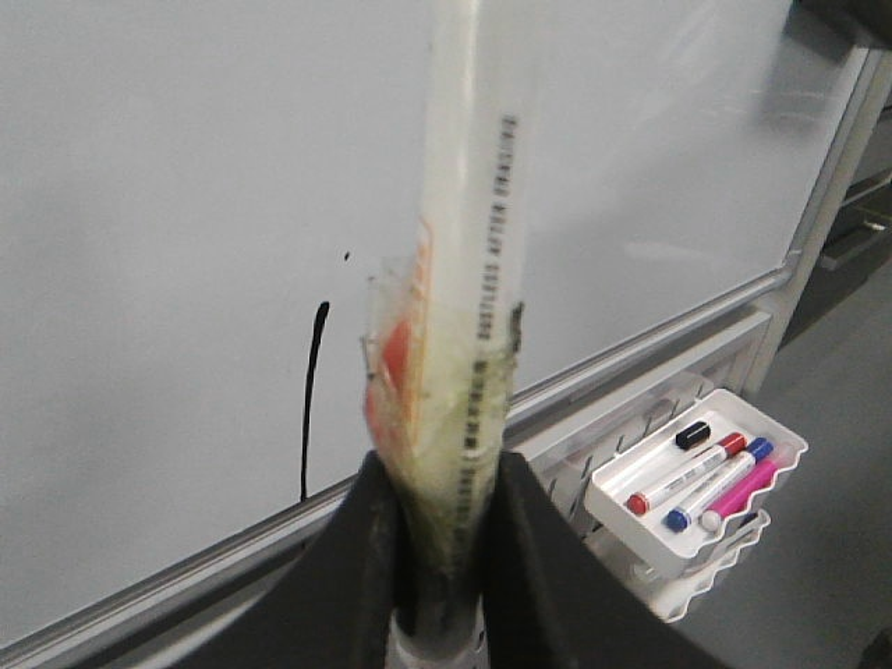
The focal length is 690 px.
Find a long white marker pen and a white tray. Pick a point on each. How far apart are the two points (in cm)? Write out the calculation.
Long white marker pen: at (651, 495), depth ≈ 51.8 cm
White tray: at (673, 554), depth ≈ 46.8 cm
Gap in the image plane ≈ 2.6 cm
Depth gap = 51.8 − 46.8 = 5.0 cm
Total distance = √(gap in the image plane² + depth gap²) = √(2.6² + 5.0²) = 5.6 cm
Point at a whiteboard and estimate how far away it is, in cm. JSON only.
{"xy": [212, 160], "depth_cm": 18.5}
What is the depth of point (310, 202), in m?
0.21
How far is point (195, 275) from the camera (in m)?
0.20
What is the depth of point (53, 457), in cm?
19.2
